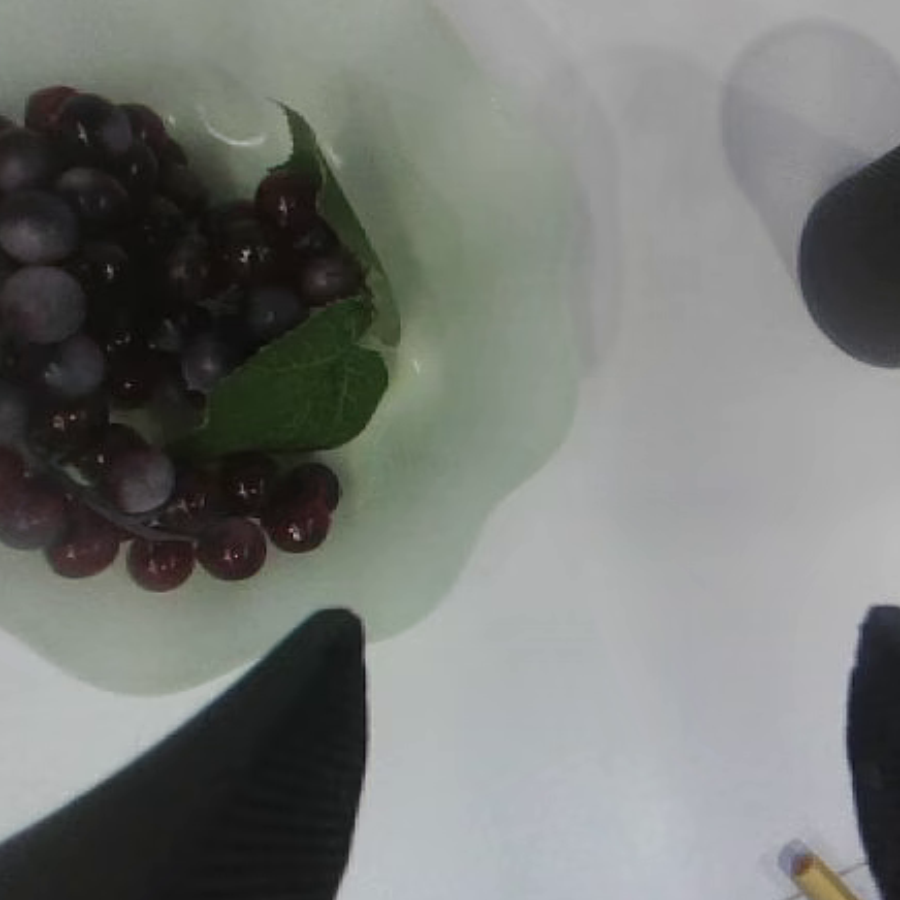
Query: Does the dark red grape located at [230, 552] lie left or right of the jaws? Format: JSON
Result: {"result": "left"}
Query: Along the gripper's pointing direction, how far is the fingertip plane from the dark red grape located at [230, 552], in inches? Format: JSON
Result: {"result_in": 6.2}
